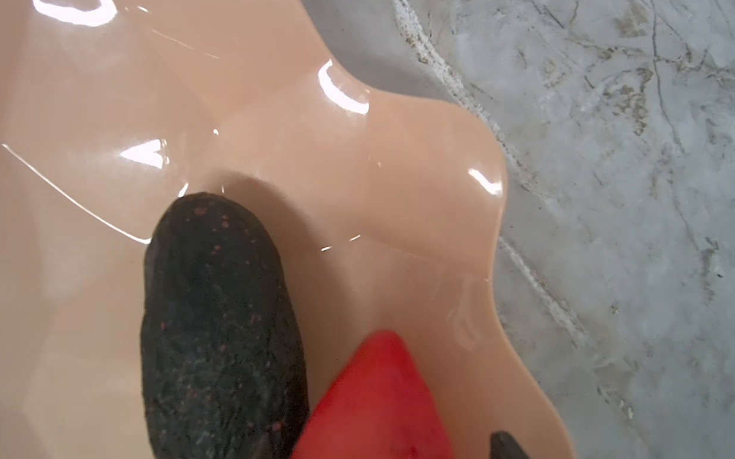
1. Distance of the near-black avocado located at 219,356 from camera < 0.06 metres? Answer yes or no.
no
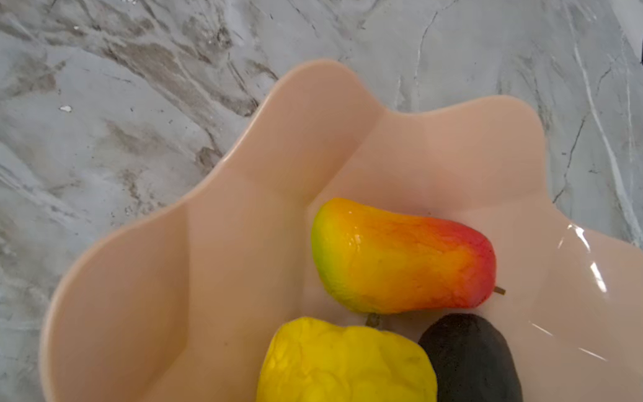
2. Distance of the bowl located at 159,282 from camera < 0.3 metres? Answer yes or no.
yes
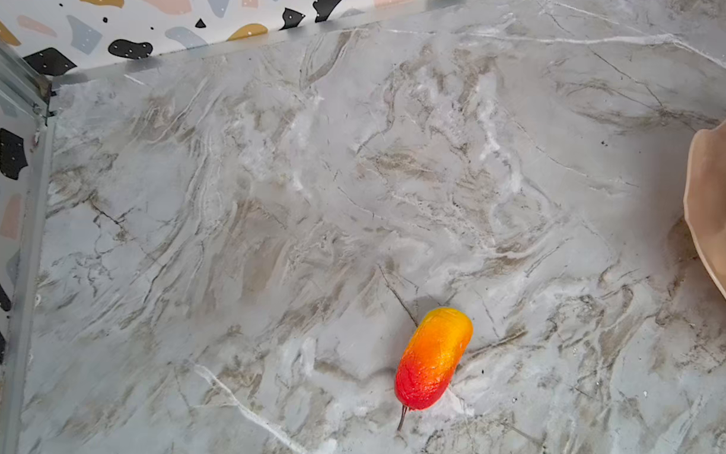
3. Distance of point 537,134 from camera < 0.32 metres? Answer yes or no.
no
